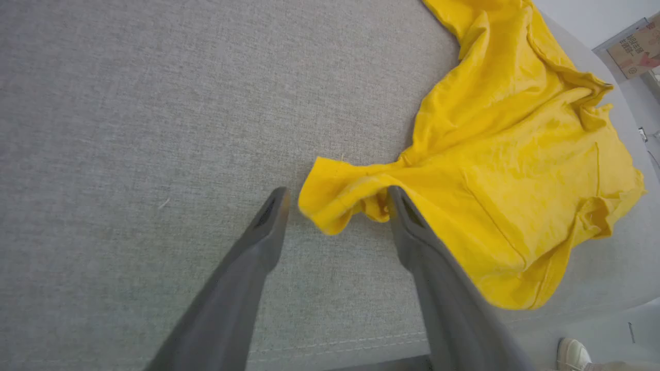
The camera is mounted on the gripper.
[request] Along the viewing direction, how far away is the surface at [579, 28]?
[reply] 1.127 meters
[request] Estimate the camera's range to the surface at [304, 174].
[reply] 0.144 meters
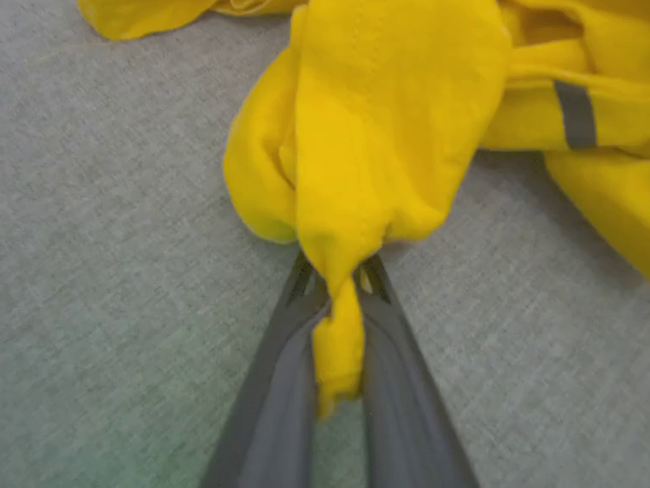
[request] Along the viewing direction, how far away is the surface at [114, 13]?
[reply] 0.131 meters
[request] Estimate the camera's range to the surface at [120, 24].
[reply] 0.134 meters
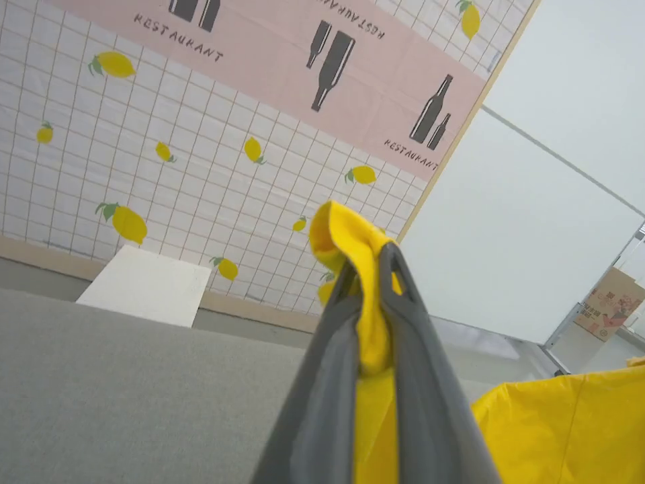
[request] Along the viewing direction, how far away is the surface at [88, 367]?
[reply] 0.352 meters
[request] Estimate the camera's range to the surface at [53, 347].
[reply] 0.358 meters
